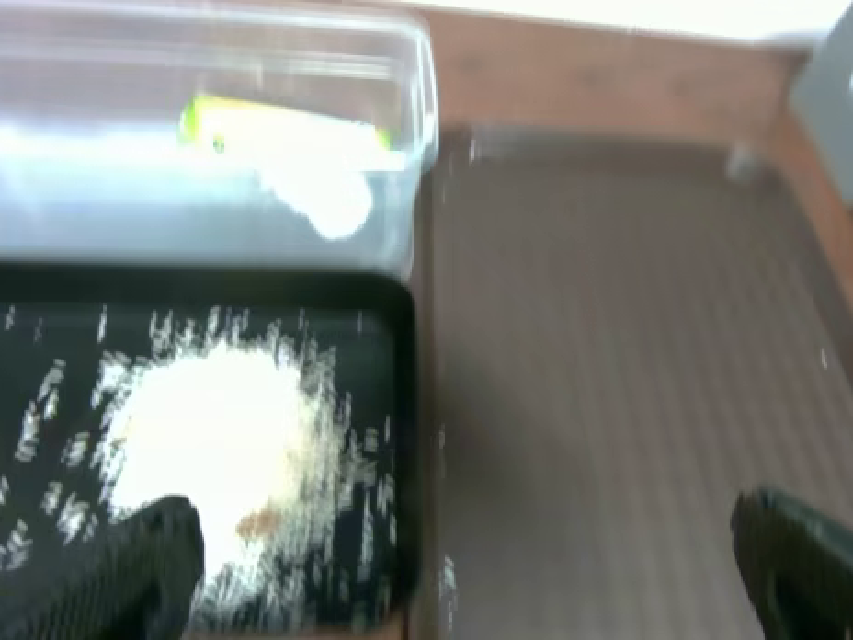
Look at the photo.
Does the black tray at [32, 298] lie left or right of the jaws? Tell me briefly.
Left, that's it.
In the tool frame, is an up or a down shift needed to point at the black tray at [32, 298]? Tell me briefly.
Shift down.
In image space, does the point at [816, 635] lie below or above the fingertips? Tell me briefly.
In the image, the point at [816, 635] is below the fingertips.
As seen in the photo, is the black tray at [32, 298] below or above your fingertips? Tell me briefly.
In the photo, the black tray at [32, 298] is above the fingertips.
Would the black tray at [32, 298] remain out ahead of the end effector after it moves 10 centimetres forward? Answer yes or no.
Yes.
